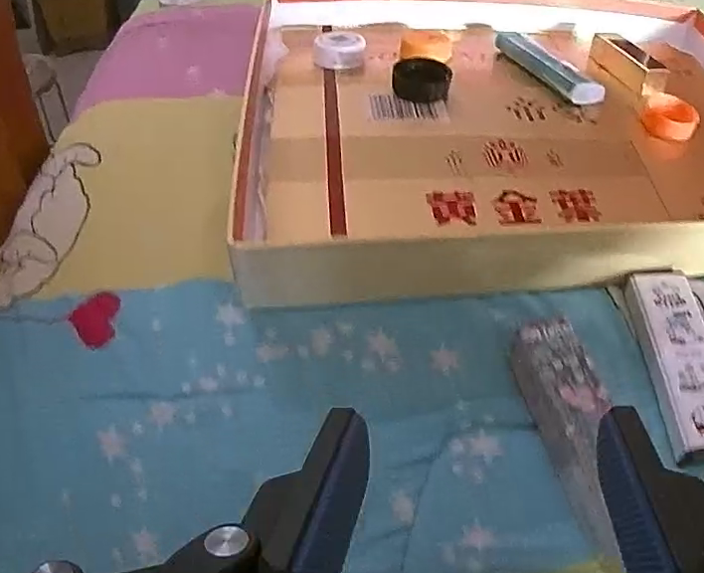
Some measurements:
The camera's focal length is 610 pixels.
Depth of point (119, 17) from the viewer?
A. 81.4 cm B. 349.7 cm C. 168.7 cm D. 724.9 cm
C

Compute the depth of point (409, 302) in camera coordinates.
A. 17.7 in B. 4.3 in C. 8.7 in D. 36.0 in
C

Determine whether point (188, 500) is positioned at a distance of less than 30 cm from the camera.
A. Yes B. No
A

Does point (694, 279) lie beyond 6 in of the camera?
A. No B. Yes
B

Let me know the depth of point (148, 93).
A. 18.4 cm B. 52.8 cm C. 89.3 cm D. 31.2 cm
D

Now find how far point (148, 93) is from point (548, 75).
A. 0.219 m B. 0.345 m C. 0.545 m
A

